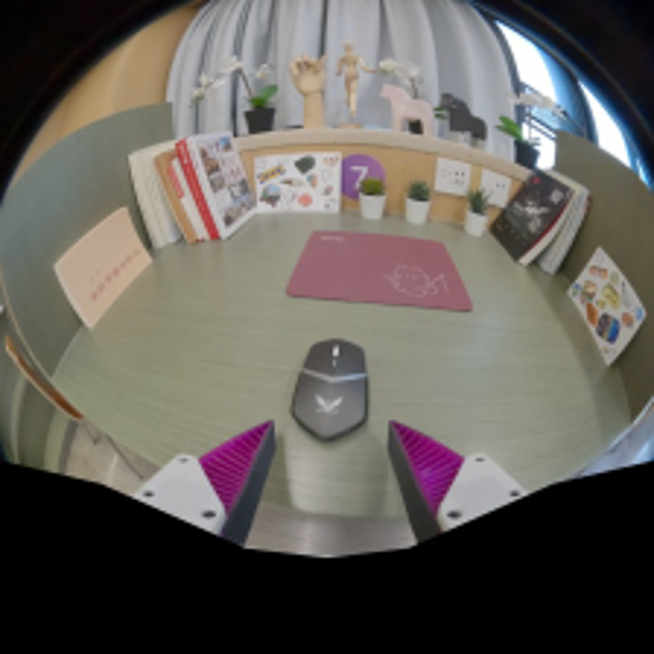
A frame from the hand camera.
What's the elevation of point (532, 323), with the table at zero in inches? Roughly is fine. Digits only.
0
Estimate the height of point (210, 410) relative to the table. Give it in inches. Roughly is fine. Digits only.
0
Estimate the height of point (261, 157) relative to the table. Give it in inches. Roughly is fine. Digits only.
6
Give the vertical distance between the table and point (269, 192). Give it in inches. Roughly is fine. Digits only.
2
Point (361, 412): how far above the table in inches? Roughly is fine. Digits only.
1
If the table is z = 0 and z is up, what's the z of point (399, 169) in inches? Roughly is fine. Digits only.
5
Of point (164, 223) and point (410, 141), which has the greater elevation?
point (410, 141)
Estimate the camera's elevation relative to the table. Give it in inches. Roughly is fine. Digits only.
8
